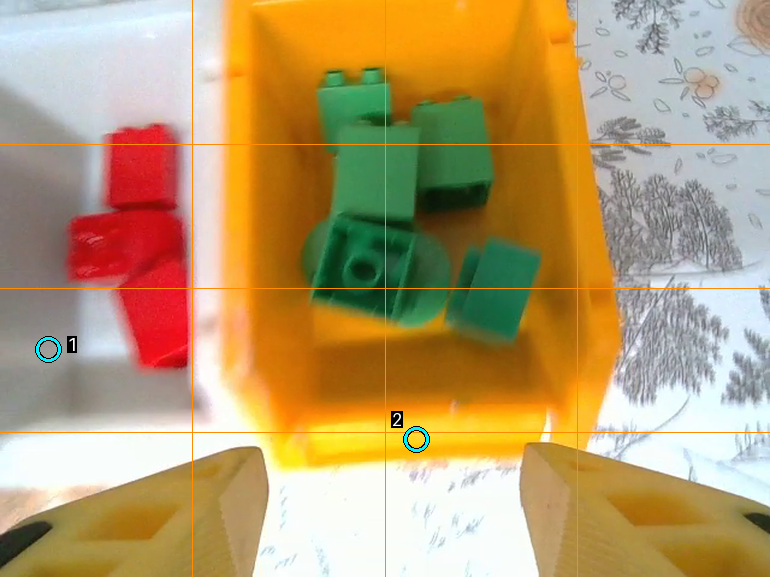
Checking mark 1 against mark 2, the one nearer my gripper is mark 2.
